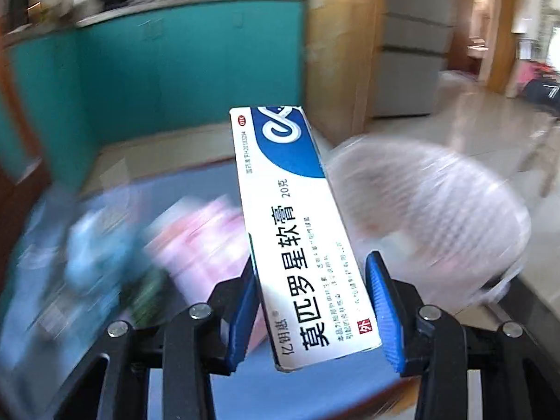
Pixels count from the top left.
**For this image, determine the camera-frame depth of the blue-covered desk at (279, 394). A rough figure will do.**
About 17 centimetres.

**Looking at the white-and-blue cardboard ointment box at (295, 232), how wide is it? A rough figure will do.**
About 4 centimetres.

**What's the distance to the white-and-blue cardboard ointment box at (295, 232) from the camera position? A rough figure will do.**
About 11 centimetres.

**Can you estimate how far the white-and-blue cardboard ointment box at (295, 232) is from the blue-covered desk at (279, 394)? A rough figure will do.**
About 15 centimetres.

